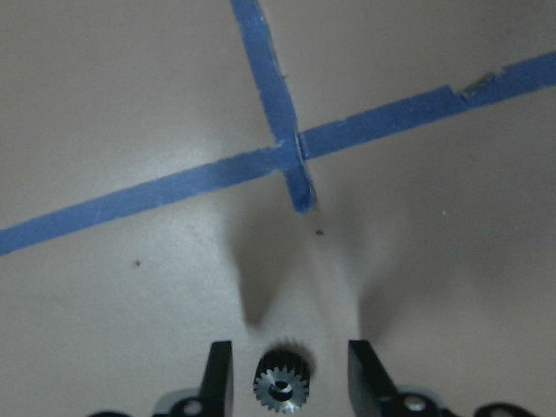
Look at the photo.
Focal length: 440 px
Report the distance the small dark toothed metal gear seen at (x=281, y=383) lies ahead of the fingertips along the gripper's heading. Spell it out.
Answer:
one centimetre
